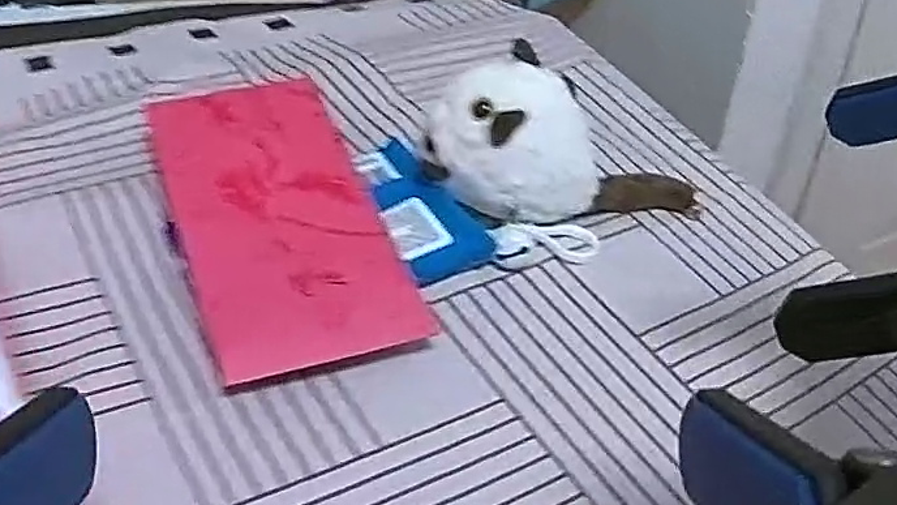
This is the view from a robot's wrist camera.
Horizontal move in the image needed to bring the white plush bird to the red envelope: left.
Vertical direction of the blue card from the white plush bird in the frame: down
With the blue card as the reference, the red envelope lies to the left in the picture.
